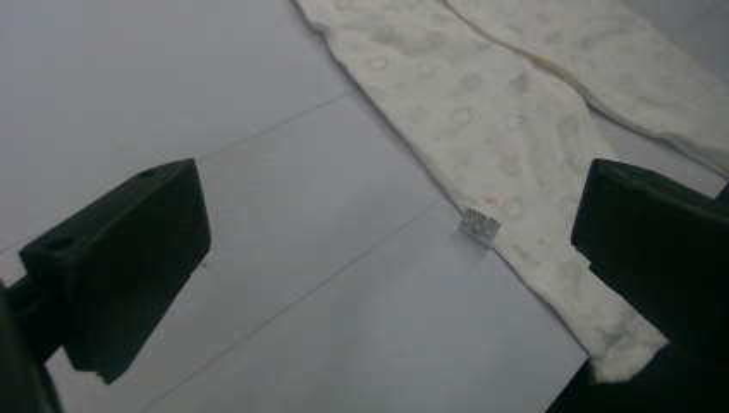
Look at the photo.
Question: camera to the spot at <50, 155> distance pls
No need to be exact. Answer in a sentence.
Answer: I'd say 18 centimetres.

Question: If you measured straight from the spot at <272, 228> to the spot at <416, 286> with a ruler, what would you get? No need to be exact. Tell me briefly.
Answer: Around 8 centimetres.

Question: Is the spot at <446, 281> less than 9 centimetres from the camera?
Answer: No.

Question: I want to know how far the spot at <52, 26> is from the camera. No need to be exact. Tell me briefly.
Answer: Looks like 22 centimetres.

Question: What depth would a depth sensor at the camera report for the spot at <272, 228>? No need to be exact. Tell me briefly.
Answer: Somewhere near 19 centimetres.

Question: The spot at <55, 179>: less than 30 centimetres from camera?
Answer: Yes.

Question: Could you estimate how far the spot at <45, 95> is from the camera? No need to be exact. Tell me briefly.
Answer: Looks like 20 centimetres.

